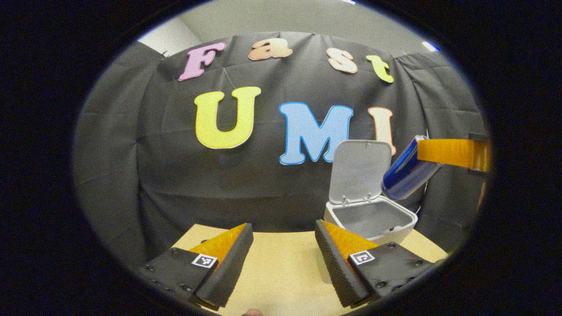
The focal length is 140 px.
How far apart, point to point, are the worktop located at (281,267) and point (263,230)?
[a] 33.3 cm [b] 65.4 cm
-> a
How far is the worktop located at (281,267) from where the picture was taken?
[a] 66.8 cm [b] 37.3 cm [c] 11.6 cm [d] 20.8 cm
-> b
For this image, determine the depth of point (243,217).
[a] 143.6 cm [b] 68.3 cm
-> b
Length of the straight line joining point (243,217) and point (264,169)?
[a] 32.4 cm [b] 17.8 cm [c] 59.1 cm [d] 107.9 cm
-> a
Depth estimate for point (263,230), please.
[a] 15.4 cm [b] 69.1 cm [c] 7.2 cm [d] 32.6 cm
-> b
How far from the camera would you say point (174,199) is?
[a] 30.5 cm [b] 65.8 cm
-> b
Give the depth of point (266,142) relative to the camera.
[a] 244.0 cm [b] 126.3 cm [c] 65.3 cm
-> c
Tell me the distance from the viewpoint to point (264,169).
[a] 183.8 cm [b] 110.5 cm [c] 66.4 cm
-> c
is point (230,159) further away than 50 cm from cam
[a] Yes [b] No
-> a
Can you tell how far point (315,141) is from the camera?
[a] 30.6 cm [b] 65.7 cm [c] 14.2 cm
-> b
